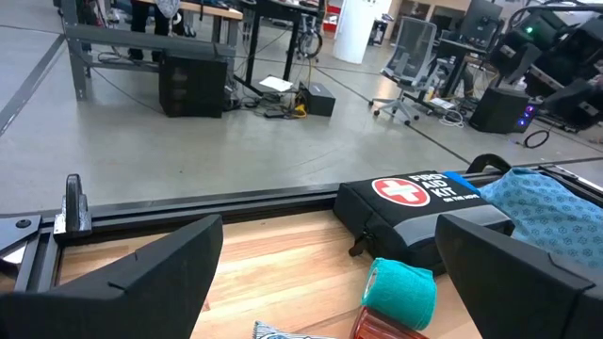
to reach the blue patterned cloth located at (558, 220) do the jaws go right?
Yes.

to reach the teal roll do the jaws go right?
Yes.

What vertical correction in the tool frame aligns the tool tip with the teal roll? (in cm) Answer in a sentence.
Aligning the fingers with the teal roll, as seen in the wrist camera, takes a vertical move of 12.3 centimeters down.

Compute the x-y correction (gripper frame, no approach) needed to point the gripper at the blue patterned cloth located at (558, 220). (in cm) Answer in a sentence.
The in-plane displacement from the gripper axis to the blue patterned cloth located at (558, 220) amounts to 33.2 centimeters right and 14.6 centimeters down.

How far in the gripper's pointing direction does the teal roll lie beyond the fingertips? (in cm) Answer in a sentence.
For the fingertips to be even with the teal roll, the arm must advance 10.6 centimeters.

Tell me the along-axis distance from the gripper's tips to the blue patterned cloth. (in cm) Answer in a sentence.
For the fingertips to be even with the blue patterned cloth, the arm must advance 26.6 centimeters.

